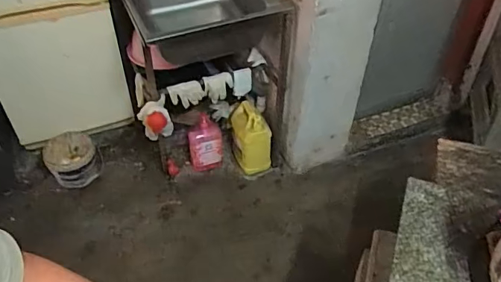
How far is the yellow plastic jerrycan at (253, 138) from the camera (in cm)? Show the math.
Endpoints: (246, 100), (253, 175)
Actual span ≈ 32.2 cm
Span in pixels = √((253 − 246)² + (175 − 100)²) = 75 px
Focal length ≈ 450 px
Depth = focal length × actual span / span in pixels = 450 × 32.2 / 75 = 193.2 cm
